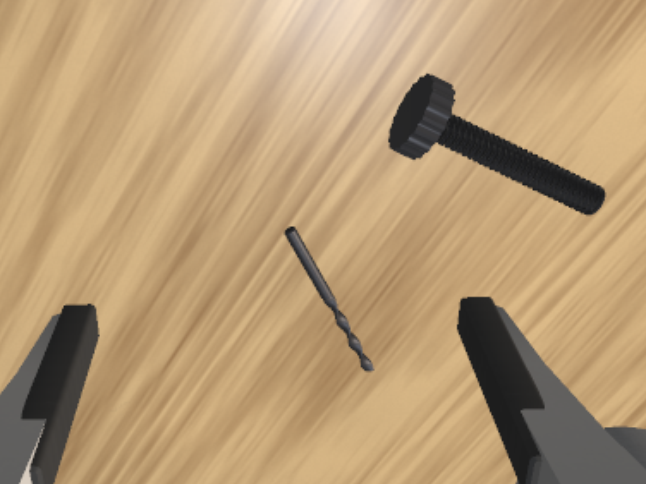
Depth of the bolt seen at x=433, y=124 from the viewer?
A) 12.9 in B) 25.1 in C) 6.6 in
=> C) 6.6 in
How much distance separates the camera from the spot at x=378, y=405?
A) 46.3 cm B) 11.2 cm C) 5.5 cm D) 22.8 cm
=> D) 22.8 cm
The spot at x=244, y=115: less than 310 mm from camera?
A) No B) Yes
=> B) Yes
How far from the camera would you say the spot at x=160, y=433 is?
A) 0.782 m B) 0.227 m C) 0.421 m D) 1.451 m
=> B) 0.227 m
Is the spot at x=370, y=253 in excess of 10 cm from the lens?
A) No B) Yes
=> B) Yes
